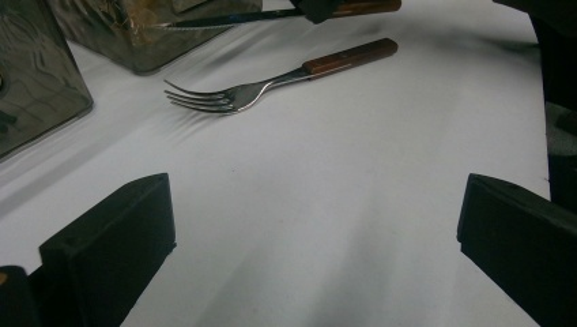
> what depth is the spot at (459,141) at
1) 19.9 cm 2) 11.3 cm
1
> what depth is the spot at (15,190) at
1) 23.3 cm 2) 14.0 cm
2
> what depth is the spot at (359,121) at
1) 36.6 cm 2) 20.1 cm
2
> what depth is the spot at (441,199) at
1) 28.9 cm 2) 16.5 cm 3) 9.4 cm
2
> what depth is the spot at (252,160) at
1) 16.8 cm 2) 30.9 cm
1
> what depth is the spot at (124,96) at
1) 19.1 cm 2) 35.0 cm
1
